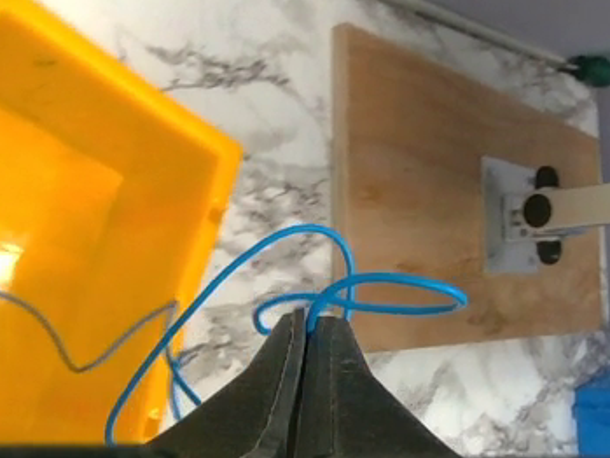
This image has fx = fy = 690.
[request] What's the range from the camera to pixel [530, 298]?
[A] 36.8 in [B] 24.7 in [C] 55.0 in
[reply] [B] 24.7 in
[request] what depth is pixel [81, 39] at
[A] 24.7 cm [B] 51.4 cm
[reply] [A] 24.7 cm
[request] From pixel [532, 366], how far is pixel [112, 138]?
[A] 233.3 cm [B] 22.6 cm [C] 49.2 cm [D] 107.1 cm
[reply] [C] 49.2 cm
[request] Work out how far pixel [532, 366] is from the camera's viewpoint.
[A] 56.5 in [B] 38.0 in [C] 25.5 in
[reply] [C] 25.5 in
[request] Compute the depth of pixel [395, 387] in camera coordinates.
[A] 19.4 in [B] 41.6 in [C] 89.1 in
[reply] [A] 19.4 in
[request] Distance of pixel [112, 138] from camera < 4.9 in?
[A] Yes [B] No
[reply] [B] No
